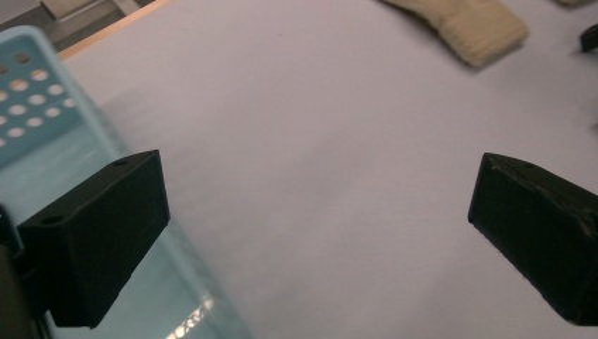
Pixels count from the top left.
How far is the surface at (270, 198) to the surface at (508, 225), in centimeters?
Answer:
About 18.0 centimeters, straight-line.
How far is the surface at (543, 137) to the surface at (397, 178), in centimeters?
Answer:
About 13.1 centimeters, straight-line.
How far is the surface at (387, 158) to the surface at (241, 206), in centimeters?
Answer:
About 12.2 centimeters, straight-line.
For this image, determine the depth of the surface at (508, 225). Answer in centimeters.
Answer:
Its depth is about 7.1 centimeters.
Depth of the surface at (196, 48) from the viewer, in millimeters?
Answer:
Roughly 308 millimeters from the viewpoint.
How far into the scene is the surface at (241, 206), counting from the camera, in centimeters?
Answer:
Its depth is about 23.3 centimeters.
